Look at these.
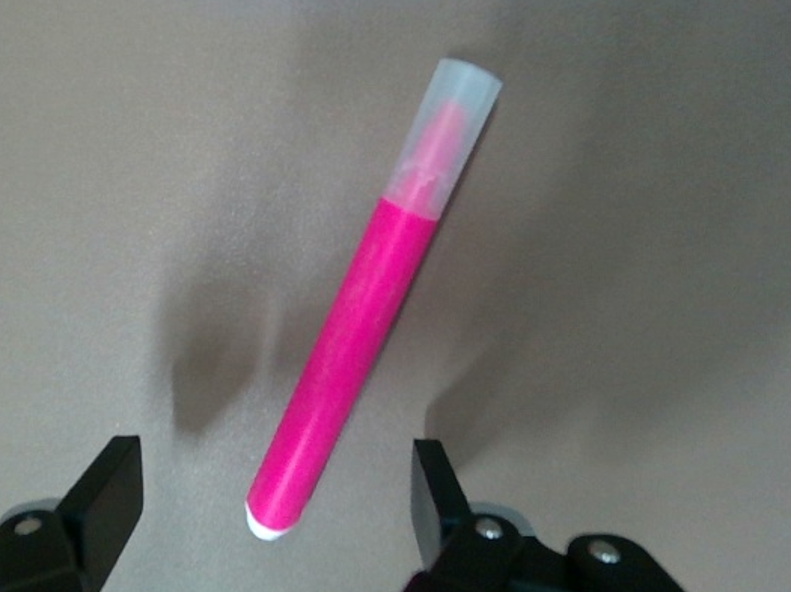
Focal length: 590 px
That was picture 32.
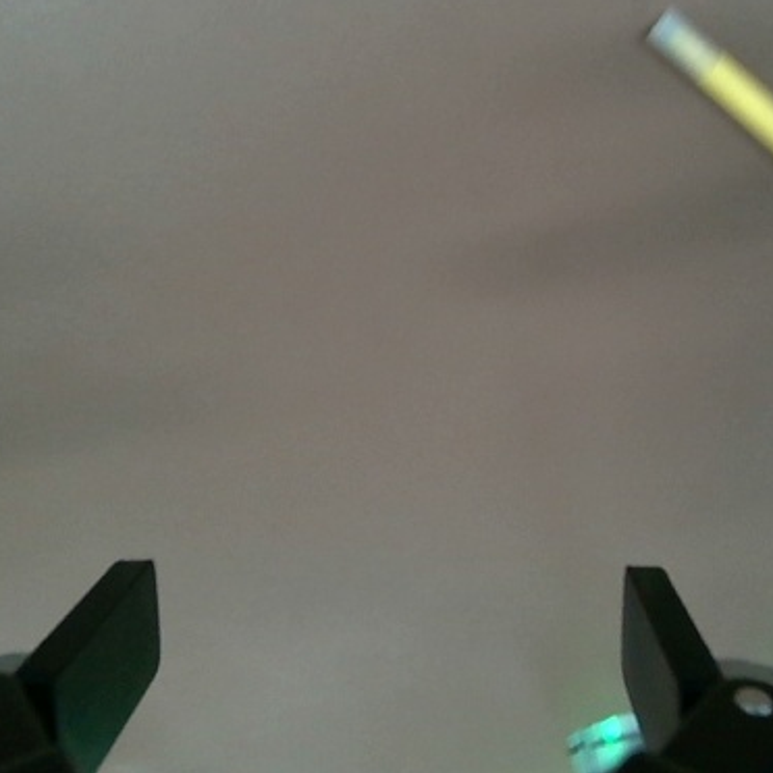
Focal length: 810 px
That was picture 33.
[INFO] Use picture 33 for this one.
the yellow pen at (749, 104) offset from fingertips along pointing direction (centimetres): 27.5
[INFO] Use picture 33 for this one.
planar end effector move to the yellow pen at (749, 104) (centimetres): right by 17.0, then up by 12.9
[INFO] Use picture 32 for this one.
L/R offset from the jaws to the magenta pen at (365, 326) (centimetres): right by 2.2
